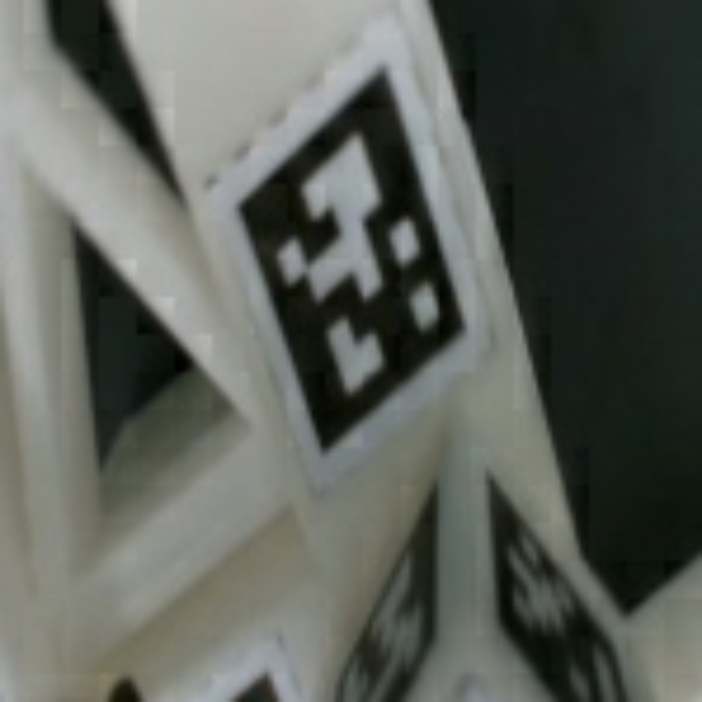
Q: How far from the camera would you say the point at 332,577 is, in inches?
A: About 4in.
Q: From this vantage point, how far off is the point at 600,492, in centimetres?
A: About 20cm.
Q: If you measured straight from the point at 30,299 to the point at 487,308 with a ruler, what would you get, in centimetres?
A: About 6cm.
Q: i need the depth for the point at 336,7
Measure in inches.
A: About 3in.
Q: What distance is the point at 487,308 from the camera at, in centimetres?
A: About 9cm.
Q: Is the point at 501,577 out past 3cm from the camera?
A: Yes.
